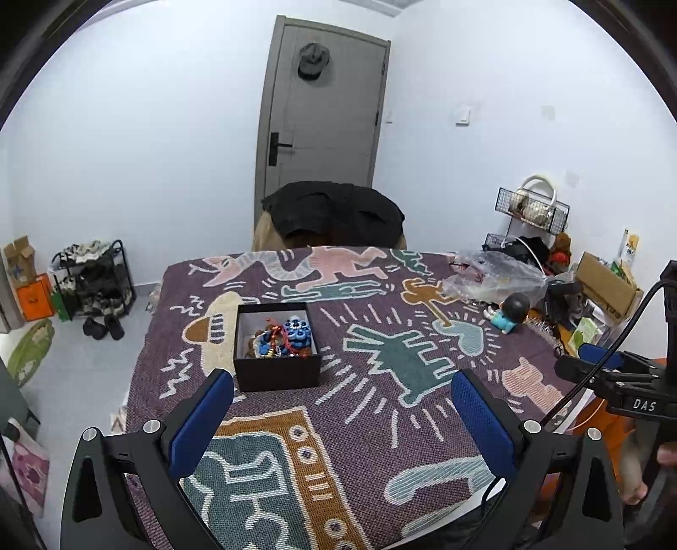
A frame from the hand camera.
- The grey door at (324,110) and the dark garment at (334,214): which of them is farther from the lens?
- The grey door, by depth.
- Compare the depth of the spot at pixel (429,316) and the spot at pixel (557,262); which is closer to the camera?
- The spot at pixel (429,316) is nearer the lens.
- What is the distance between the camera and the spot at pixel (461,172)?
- The spot at pixel (461,172) sits about 1.090 m away.
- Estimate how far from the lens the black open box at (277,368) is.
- It's 0.286 m away.
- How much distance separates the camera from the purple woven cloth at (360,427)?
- About 0.271 m from the camera.
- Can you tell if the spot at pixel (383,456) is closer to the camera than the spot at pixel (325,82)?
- yes
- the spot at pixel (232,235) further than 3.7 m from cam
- no
